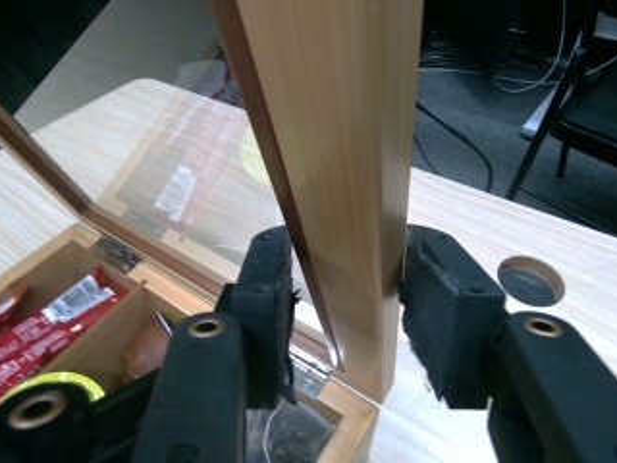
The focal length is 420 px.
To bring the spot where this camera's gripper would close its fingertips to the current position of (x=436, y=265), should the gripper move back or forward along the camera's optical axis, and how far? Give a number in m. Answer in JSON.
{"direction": "back", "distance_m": 0.029}

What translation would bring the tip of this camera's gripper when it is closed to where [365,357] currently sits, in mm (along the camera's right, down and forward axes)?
(11, 39, 37)

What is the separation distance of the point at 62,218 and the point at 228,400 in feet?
1.342

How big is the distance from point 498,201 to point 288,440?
0.989 ft

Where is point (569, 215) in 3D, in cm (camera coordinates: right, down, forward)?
(78.3, -4.9, 124.2)

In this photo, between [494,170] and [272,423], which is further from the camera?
[494,170]

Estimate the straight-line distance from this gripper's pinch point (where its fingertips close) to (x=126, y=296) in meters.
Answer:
0.173

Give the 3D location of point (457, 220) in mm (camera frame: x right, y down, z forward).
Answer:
(134, -10, 375)

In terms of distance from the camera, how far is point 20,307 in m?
0.250

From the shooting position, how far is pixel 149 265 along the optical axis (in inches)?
10.03

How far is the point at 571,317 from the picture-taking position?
0.304 meters

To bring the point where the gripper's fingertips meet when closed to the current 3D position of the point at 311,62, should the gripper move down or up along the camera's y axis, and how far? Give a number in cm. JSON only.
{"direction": "up", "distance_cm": 3.0}

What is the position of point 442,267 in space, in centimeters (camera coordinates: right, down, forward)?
(2.6, 0.7, 8.2)

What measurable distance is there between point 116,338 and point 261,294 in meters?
0.205

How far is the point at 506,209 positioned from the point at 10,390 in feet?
1.263

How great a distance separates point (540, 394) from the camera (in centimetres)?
5.6

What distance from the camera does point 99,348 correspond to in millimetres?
233

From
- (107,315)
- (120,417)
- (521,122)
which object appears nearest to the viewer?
(120,417)

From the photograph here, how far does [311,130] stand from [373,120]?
11 millimetres

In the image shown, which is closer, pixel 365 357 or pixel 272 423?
pixel 365 357

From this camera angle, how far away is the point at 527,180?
1357mm

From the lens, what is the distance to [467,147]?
1.476 metres

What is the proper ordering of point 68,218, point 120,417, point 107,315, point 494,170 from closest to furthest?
point 120,417 < point 107,315 < point 68,218 < point 494,170

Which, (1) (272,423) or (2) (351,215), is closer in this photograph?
(2) (351,215)

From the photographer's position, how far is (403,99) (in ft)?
0.210

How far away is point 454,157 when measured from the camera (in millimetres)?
1445

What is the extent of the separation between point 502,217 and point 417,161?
1101mm
